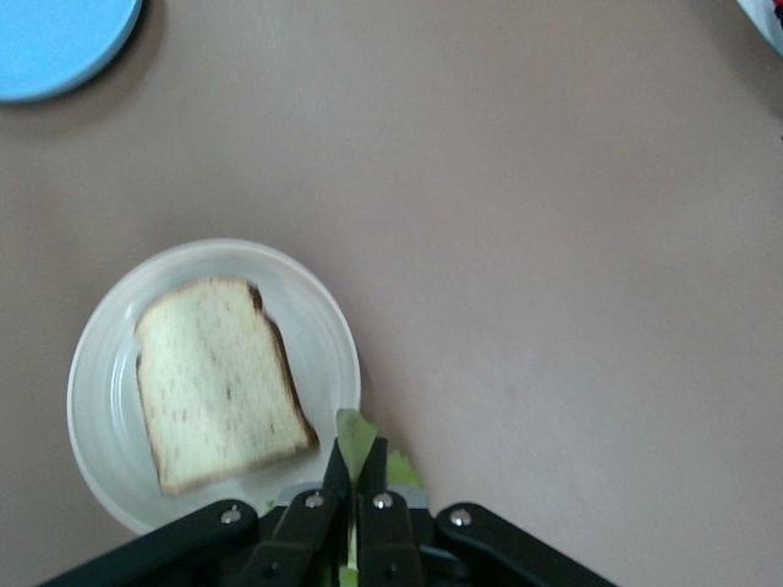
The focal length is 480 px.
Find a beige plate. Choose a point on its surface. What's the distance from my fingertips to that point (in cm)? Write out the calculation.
Where the fingertips would meet: pixel (363, 467), depth ≈ 16.4 cm
Beige plate: pixel (330, 355), depth ≈ 32.2 cm
Ahead = object depth − fingertip depth = 32.2 − 16.4 = 15.8 cm
Right of the fingertips ≈ -3.2 cm
Down from the fingertips ≈ -1.9 cm
Distance = √(ahead² + right² + down²) = √(15.8² + (-3.2)² + (-1.9)²) = 16.2 cm
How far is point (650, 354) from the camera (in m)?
0.326
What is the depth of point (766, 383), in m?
0.319
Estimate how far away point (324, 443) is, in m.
0.314
